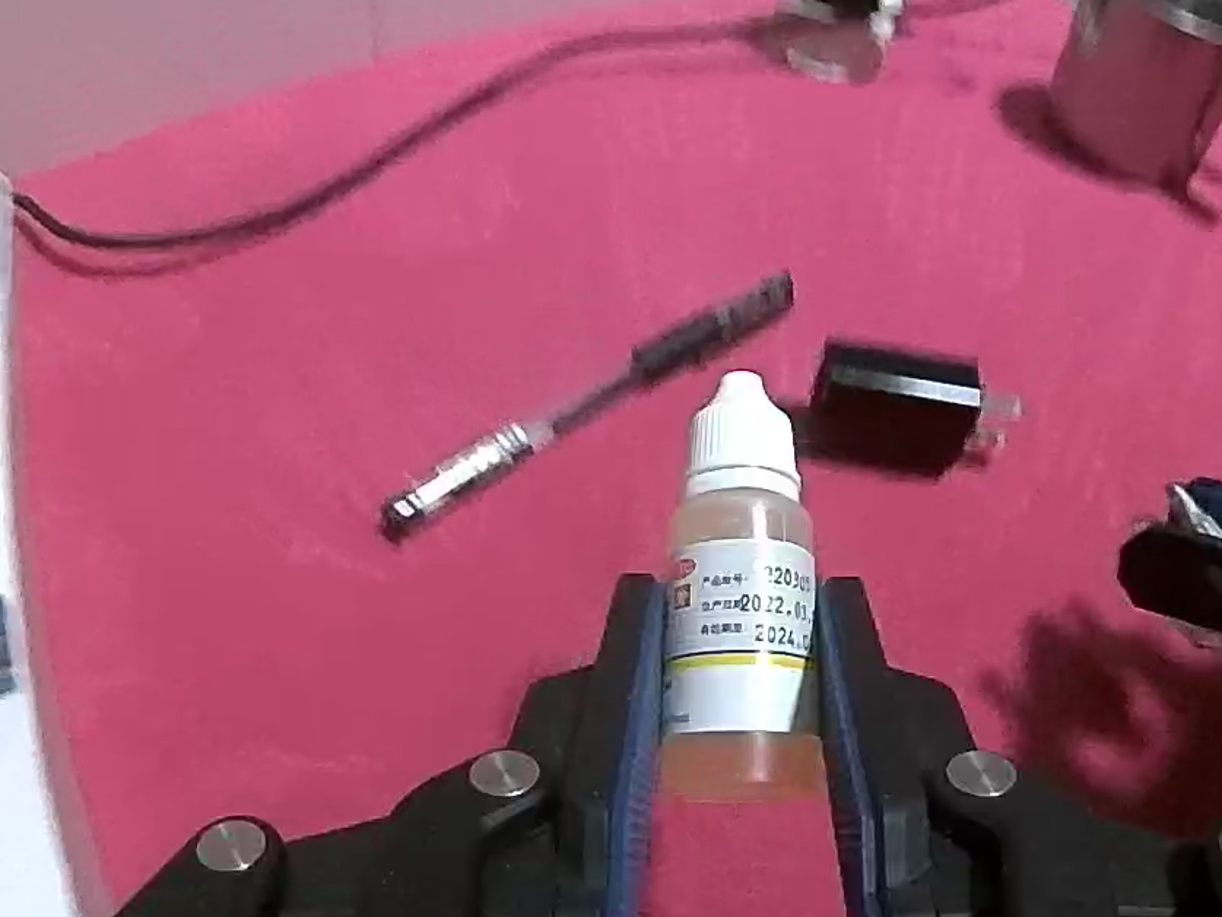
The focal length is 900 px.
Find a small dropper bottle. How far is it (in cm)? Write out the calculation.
Location: (740, 577)
Edge pixels: (665, 585), (818, 585)
Span in pixels = 818 - 665 = 153 px
Real span ~ 2.0 cm
Distance from the camera = focal length * real span / span in pixels = 900 * 2.0 / 153 = 11.8 cm
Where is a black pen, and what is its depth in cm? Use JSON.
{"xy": [584, 402], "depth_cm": 23.9}
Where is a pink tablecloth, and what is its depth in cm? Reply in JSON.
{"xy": [453, 256], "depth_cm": 27.8}
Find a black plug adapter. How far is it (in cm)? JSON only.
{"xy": [898, 394], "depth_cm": 22.9}
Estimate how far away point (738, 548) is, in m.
0.113
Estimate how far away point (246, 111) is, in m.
0.319
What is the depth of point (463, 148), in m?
0.321
